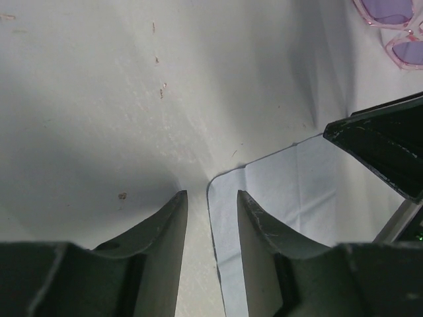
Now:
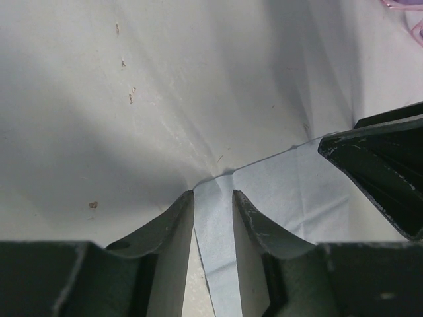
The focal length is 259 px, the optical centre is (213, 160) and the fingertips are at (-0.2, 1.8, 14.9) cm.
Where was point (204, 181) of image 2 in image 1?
[221, 174]
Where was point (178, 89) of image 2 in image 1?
[204, 85]
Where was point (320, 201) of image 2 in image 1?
[314, 194]
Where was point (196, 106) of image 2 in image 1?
[217, 103]
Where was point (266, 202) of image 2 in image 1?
[270, 195]
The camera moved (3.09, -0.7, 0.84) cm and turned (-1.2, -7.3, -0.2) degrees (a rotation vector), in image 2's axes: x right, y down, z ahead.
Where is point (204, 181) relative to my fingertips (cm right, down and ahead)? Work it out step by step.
Same point in image 1: (221, 174)
Lens distortion: small
Without the rotation = (221, 174) rotated by (1.2, 7.3, 0.2) degrees = (254, 169)
Parallax in x = 254 - 204 = 50 px
Pixels from centre = 254 - 213 = 41 px
Depth = (focal length * move right - pixels from centre * move ahead) / parallax = (259 * 3.09 - 41 * 0.84) / 50 = (800.31 - 34.44) / 50 = 765.87 / 50 = 15.3 cm
Right of the camera = (x - centre x) * depth / focal length = (204 - 213) * 15.3 / 259 = -0.5 cm
Down from the camera = (y - centre y) * depth / focal length = (181 - 160) * 15.3 / 259 = 1.2 cm
From the fingertips = (right, down, depth) - fingertips = (-0.5, 1.2, 15.3) - (-0.2, 1.8, 14.9) = (-0.3, -0.6, 0.4) cm
Would closing now pinch that exact spot? maybe
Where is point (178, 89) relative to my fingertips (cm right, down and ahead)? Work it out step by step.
Same point in image 1: (204, 85)
Lens distortion: small
Without the rotation = (204, 85) rotated by (1.2, 7.3, 0.2) degrees = (237, 79)
Parallax in x = 237 - 178 = 59 px
Pixels from centre = 237 - 213 = 24 px
Depth = (focal length * move right - pixels from centre * move ahead) / parallax = (259 * 3.09 - 24 * 0.84) / 59 = (800.31 - 20.16) / 59 = 780.15 / 59 = 13.2 cm
Right of the camera = (x - centre x) * depth / focal length = (178 - 213) * 13.2 / 259 = -1.8 cm
Down from the camera = (y - centre y) * depth / focal length = (89 - 160) * 13.2 / 259 = -3.6 cm
From the fingertips = (right, down, depth) - fingertips = (-1.8, -3.6, 13.2) - (-0.2, 1.8, 14.9) = (-1.6, -5.4, -1.7) cm
Would closing now pinch that exact spot? no
